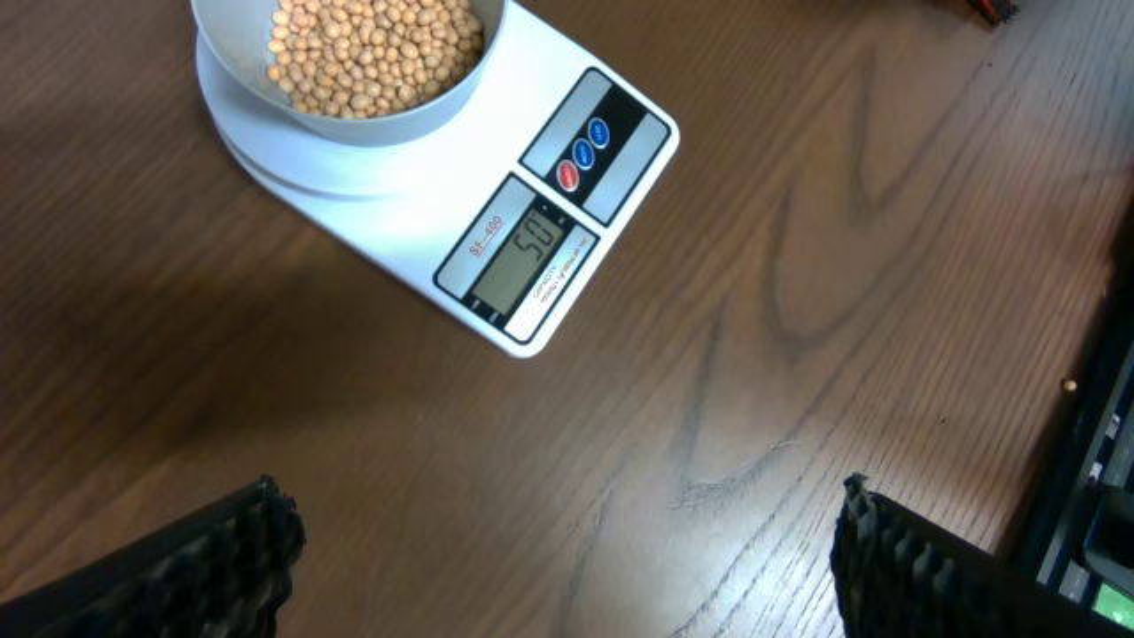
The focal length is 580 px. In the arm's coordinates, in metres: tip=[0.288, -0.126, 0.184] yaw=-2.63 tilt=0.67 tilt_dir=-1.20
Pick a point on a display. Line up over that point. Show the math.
Display: at (528, 252)
Where the gripper would land: (523, 466)
Gap right in the image ≈ -0.001 m
Gap up in the image ≈ 0.102 m
Image right, in the arm's axes = (cos(yaw), sin(yaw)) = (cos(-2.63), sin(-2.63)) = (-0.872, -0.490)
Image up, in the arm's axes = (-sin(yaw), cos(yaw)) = (0.490, -0.872)
Move = gap right * image right + gap up * image up = -0.001 * (-0.872, -0.490) + 0.102 * (0.490, -0.872) = (0.051, -0.088) m
New position = tip + move = (0.288, -0.126) + (0.051, -0.088) = (0.339, -0.214) m
Distance to move = sqrt(0.051^2 + (-0.088)^2) = 0.102 m
Already lined up (within 0.02 m)? 0.102 >= 0.02, so no
